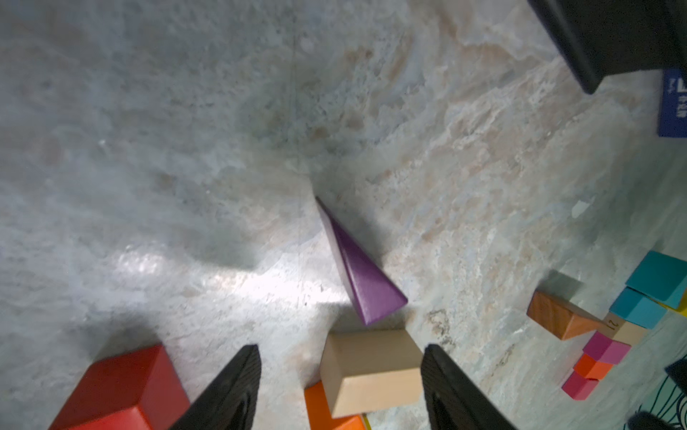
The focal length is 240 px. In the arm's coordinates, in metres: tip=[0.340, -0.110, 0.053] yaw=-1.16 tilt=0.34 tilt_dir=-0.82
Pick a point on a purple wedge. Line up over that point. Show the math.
Purple wedge: at (366, 286)
Going straight down, the gripper lands at: (314, 288)
Error right in the image ≈ 0.017 m
Error up in the image ≈ 0.017 m
Image right, in the arm's axes = (cos(yaw), sin(yaw)) = (cos(-1.16), sin(-1.16)) = (0.399, -0.917)
Image up, in the arm's axes = (-sin(yaw), cos(yaw)) = (0.917, 0.399)
Move = error right × image right + error up × image up = 0.017 × (0.399, -0.917) + 0.017 × (0.917, 0.399) = (0.022, -0.009) m
Target = tip + move = (0.340, -0.110) + (0.022, -0.009) = (0.362, -0.119) m
Distance to move = √(0.022² + (-0.009)²) = 0.024 m
Lined up to begin with (within 0.02 m)? 0.024 ≥ 0.02, so no
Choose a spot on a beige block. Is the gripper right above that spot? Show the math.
Beige block: at (371, 372)
Going straight down, the gripper lands at: (314, 288)
Error right in the image ≈ 0.024 m
Error up in the image ≈ -0.038 m
Image right, in the arm's axes = (cos(yaw), sin(yaw)) = (cos(-1.16), sin(-1.16)) = (0.399, -0.917)
Image up, in the arm's axes = (-sin(yaw), cos(yaw)) = (0.917, 0.399)
Move = error right × image right + error up × image up = 0.024 × (0.399, -0.917) + (-0.038) × (0.917, 0.399) = (-0.025, -0.037) m
Target = tip + move = (0.340, -0.110) + (-0.025, -0.037) = (0.315, -0.147) m
Distance to move = √((-0.025)² + (-0.037)²) = 0.045 m
Lined up (within 0.02 m)? 0.045 ≥ 0.02, so no
